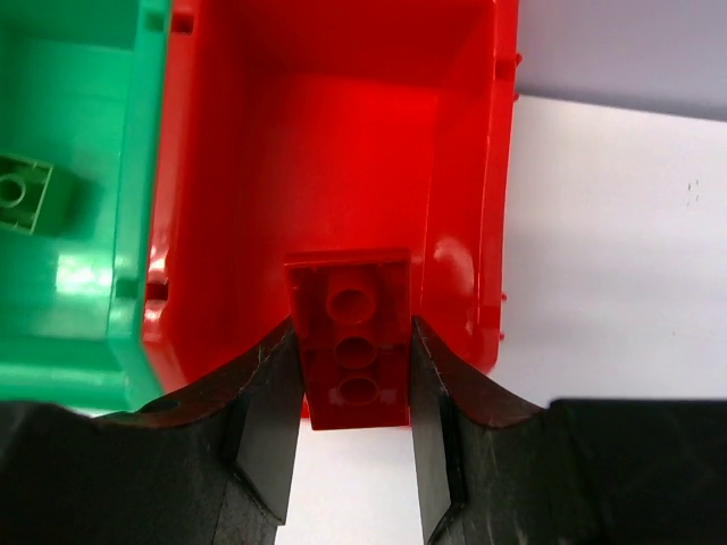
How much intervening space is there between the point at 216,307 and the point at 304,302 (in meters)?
0.081

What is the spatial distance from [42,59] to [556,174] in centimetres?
26.6

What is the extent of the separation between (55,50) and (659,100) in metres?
0.315

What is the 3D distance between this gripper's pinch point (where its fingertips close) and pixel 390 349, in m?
0.020

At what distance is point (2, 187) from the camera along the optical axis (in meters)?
0.193

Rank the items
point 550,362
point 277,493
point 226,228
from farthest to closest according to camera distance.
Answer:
point 550,362, point 226,228, point 277,493

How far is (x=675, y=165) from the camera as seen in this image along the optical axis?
250mm

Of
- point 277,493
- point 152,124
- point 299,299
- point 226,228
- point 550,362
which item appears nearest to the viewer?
point 277,493

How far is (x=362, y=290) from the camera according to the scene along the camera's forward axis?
12.0 centimetres

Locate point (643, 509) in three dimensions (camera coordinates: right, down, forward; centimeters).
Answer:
(1.8, 1.6, 2.9)

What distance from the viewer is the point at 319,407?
139 millimetres

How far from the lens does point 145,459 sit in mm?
48

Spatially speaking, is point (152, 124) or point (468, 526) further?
point (152, 124)

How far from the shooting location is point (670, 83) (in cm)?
22.7

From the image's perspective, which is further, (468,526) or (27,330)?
(27,330)

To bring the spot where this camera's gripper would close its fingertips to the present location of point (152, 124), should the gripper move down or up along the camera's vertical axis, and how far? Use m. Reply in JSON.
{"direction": "up", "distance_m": 0.067}

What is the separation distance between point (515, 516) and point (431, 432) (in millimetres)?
37

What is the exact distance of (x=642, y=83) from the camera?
230 mm

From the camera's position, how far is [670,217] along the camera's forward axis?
248 mm

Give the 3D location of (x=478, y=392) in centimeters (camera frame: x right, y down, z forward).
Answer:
(2.0, 2.3, 8.4)

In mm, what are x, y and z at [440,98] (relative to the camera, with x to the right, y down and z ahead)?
(34, -88, 228)

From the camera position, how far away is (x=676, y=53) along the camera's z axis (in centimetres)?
20.3

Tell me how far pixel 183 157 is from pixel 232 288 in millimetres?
83

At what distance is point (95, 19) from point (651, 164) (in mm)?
287

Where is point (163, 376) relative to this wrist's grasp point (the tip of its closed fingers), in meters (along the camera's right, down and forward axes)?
(-0.071, 0.020, 0.012)

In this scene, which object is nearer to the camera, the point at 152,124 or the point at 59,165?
the point at 152,124

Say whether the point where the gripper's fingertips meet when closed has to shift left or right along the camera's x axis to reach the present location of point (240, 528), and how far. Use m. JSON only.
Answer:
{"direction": "left", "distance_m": 0.018}
